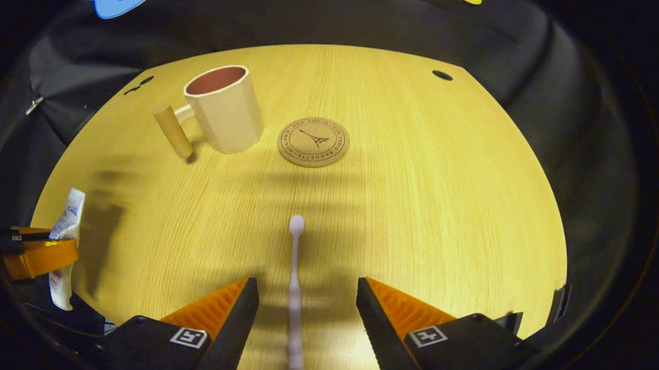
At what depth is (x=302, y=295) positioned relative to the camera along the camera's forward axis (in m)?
0.166

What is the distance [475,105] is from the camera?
365mm

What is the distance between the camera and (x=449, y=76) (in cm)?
44.3

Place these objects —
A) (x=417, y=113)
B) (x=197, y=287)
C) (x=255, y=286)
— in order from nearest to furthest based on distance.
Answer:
1. (x=255, y=286)
2. (x=197, y=287)
3. (x=417, y=113)

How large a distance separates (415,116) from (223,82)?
0.286 meters

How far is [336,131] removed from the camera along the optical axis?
0.286m

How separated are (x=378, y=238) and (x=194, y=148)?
280mm

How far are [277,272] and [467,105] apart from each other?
465 mm

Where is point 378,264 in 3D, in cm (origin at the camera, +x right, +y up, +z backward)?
(4.7, -8.1, -18.5)

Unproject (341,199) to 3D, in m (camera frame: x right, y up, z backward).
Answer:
(0.013, -0.017, -0.226)

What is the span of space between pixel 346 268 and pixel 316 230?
0.165 feet

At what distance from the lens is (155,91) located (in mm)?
390

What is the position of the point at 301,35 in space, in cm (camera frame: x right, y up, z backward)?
(-5.8, 47.7, -47.9)

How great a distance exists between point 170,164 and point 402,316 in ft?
1.091

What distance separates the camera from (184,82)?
391 millimetres

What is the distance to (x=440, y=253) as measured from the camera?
18.9cm

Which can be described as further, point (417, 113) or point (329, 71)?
point (329, 71)

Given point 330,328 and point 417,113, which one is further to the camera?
point 417,113

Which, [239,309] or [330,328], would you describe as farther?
[330,328]

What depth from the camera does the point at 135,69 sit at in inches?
17.93

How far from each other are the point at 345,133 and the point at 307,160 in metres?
0.071

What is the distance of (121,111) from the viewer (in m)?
0.360

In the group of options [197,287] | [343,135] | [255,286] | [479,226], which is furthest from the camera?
[343,135]
